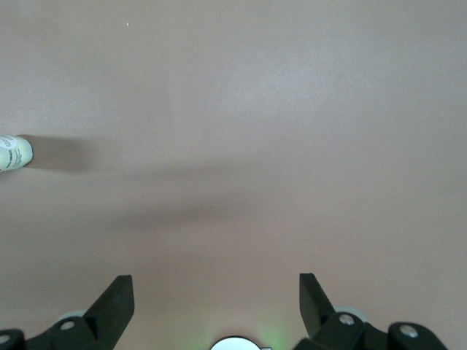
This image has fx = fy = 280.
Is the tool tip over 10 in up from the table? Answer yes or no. Yes.
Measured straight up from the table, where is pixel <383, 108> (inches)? 0.0 in.
